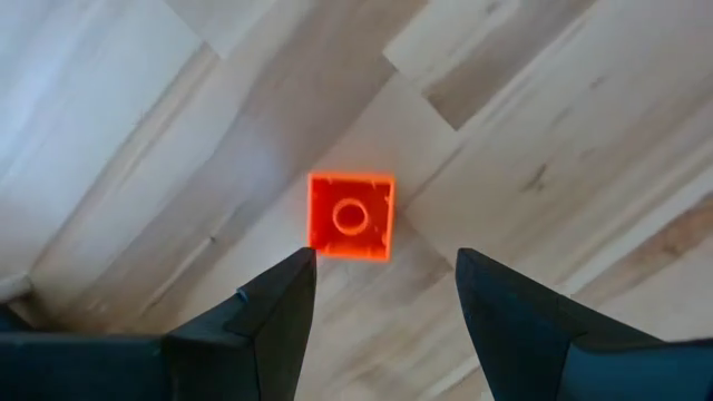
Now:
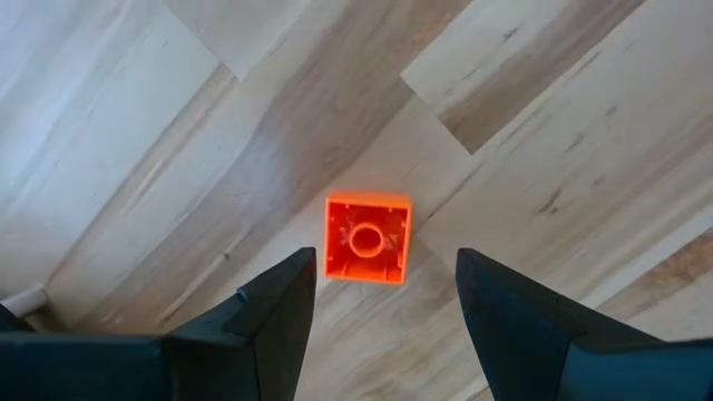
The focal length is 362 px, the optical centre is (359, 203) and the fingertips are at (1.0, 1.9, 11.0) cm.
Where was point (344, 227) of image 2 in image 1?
[328, 204]
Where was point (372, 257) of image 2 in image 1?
[357, 235]
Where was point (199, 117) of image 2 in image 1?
[183, 97]
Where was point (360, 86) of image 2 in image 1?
[342, 63]
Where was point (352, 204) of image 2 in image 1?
[335, 180]
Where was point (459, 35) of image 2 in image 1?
[441, 11]
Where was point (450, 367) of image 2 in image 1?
[438, 348]
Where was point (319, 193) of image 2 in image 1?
[303, 170]
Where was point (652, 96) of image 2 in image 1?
[637, 68]
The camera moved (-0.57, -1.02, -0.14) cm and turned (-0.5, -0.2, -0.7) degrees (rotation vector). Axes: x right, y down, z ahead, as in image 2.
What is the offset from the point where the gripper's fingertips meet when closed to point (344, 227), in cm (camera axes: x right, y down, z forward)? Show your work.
In image 1: (328, 204)
Lens distortion: small
With the camera's turn undone = (328, 204) rotated by (0.5, 0.2, 0.7) degrees = (329, 200)
Shift in y = 200 − 227 = -27 px
Pixels from centre = 200 − 203 = -3 px
Depth = (focal length × move down − pixels from centre × move ahead) ÷ shift = (362 × (-1.02) − (-3) × (-0.14)) ÷ (-27) = (-369.24 − 0.42) ÷ (-27) = -369.66 ÷ (-27) = 13.7 cm
Right of the camera = (x − centre x) × depth ÷ focal length = (344 − 359) × 13.7 ÷ 362 = -0.6 cm
Down from the camera = (y − centre y) × depth ÷ focal length = (227 − 203) × 13.7 ÷ 362 = 0.9 cm
From the fingertips = (right, down, depth) − fingertips = (-0.6, 0.9, 13.7) − (1.0, 1.9, 11.0) = (-1.6, -1.0, 2.7) cm
Between the fingers? no
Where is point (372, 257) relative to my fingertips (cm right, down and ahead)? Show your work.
In image 1: (357, 235)
Lens distortion: small
With the camera's turn undone = (357, 235) rotated by (0.5, 0.2, 0.7) degrees = (358, 232)
Shift in y = 232 − 257 = -25 px
Pixels from centre = 232 − 203 = 29 px
Depth = (focal length × move down − pixels from centre × move ahead) ÷ shift = (362 × (-1.02) − 29 × (-0.14)) ÷ (-25) = (-369.24 − (-4.06)) ÷ (-25) = -365.18 ÷ (-25) = 14.6 cm
Right of the camera = (x − centre x) × depth ÷ focal length = (372 − 359) × 14.6 ÷ 362 = 0.5 cm
Down from the camera = (y − centre y) × depth ÷ focal length = (257 − 203) × 14.6 ÷ 362 = 2.2 cm
From the fingertips = (right, down, depth) − fingertips = (0.5, 2.2, 14.6) − (1.0, 1.9, 11.0) = (-0.5, 0.3, 3.6) cm
Between the fingers? no
